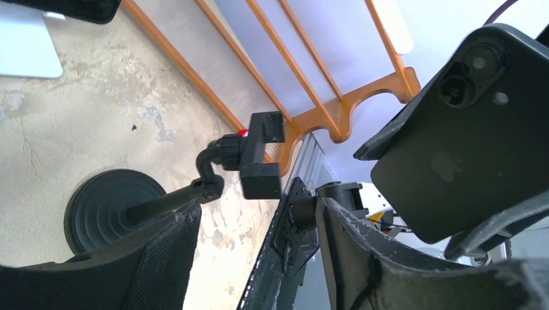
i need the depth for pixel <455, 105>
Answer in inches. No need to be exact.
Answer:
6
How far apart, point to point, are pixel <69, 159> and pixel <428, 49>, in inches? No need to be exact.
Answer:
27
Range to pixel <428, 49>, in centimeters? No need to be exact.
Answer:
60
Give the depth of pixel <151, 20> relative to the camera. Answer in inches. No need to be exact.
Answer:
17
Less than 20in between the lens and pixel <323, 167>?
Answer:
no
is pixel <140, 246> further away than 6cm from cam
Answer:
yes
